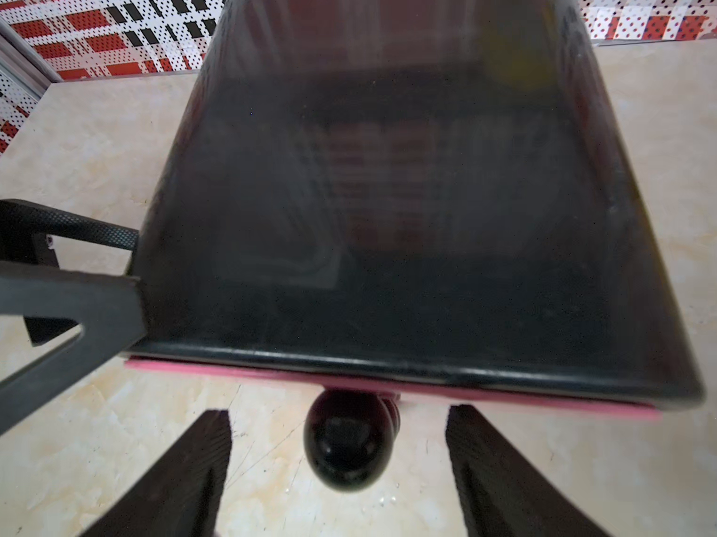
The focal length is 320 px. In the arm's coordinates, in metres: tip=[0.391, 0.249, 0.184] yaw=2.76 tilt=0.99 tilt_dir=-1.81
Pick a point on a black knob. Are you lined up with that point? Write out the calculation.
Black knob: at (344, 444)
Going straight down, the gripper lands at: (342, 433)
Gap right in the picture ≈ 0.000 m
Gap up in the picture ≈ -0.003 m
Picture right, in the arm's axes = (cos(yaw), sin(yaw)) = (cos(2.76), sin(2.76)) = (-0.928, 0.372)
Picture up, in the arm's axes = (-sin(yaw), cos(yaw)) = (-0.372, -0.928)
Move = gap right · picture right + gap up · picture up = 0.000 · (-0.928, 0.372) + (-0.003) · (-0.372, -0.928) = (0.001, 0.003) m
New position = tip + move = (0.391, 0.249) + (0.001, 0.003) = (0.392, 0.252) m
Length of the move = √(0.001² + 0.003²) = 0.003 m
Lined up (within 0.02 m)? 0.003 < 0.02, so yes
